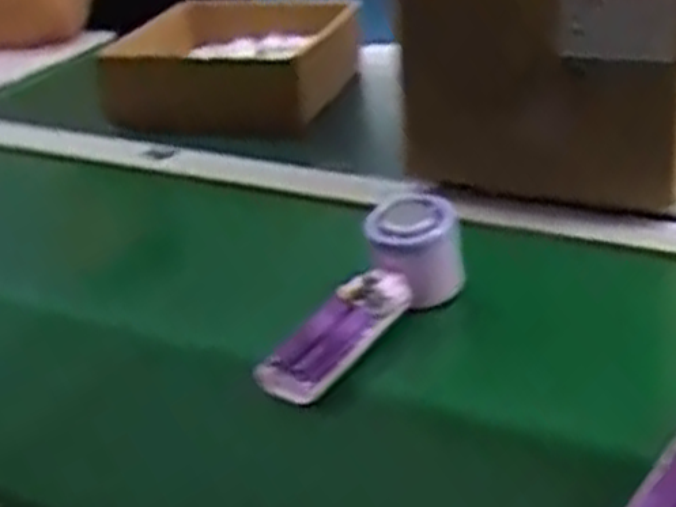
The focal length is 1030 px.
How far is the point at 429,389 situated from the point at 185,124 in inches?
13.68

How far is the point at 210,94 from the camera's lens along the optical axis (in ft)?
3.036

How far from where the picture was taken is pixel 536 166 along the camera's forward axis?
755 mm

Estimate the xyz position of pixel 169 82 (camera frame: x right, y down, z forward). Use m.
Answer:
(-0.149, -0.152, 0.926)

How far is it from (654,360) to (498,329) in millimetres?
115

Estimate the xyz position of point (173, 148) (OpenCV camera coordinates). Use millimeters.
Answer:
(-143, -91, 908)

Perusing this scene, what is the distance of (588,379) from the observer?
71.8 cm

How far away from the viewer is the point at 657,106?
2.316 ft

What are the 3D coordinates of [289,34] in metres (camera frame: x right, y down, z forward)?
(-0.052, -0.235, 1.123)

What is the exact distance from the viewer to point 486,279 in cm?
70.8

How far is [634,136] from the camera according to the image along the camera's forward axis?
0.720 m

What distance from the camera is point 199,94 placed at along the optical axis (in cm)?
92.7

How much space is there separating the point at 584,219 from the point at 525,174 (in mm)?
54

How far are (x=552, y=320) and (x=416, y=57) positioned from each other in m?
0.214

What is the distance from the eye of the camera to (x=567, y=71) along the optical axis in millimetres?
719

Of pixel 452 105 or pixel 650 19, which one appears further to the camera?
pixel 452 105

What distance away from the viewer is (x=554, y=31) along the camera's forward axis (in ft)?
2.331

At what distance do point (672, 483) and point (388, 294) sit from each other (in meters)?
0.232

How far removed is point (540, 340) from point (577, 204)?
0.367 ft
